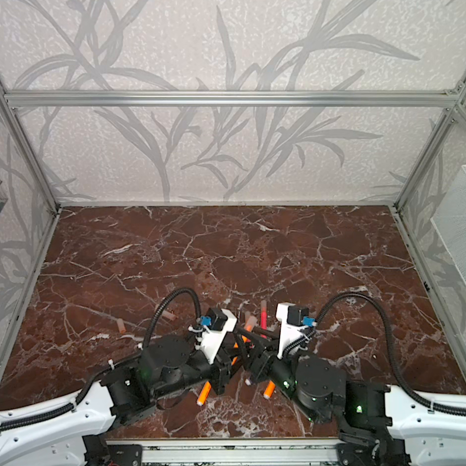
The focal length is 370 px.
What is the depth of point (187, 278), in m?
1.056
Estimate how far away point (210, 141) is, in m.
1.098
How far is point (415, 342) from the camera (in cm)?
93.4
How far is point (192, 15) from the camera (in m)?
0.836
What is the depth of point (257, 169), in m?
1.181
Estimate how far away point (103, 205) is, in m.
1.245
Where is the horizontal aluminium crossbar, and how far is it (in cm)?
(9, 97), 95.4 cm
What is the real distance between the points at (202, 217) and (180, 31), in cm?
54.7
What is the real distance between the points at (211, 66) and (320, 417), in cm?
81.7
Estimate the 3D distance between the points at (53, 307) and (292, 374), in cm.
69.1
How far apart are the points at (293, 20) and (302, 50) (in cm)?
7.5
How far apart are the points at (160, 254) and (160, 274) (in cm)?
7.9
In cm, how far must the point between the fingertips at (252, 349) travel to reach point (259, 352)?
8.5
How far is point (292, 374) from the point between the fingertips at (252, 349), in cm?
12.1
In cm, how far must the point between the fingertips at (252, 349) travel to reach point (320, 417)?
18.2
